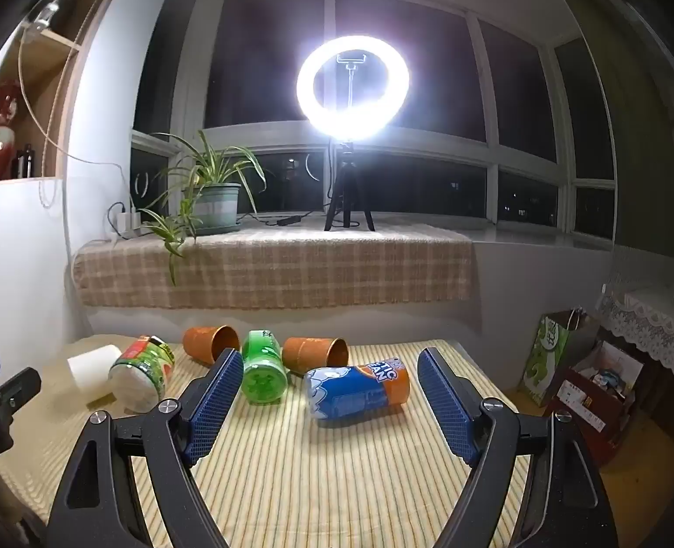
A string stretched from the surface at (455, 130) to the surface at (189, 302) would measure 1.447 m.
The surface at (407, 247) is at a depth of 0.497 m.
The distance from the camera to the surface at (523, 393) is 0.620 m.
From the camera's viewpoint, the closer of the surface at (486, 299) and the surface at (455, 130) is the surface at (486, 299).
In this image, the depth of the surface at (383, 161) is roughly 1.223 m.
Of the surface at (189, 302) and the surface at (413, 159), the one in front from the camera's view is the surface at (189, 302).
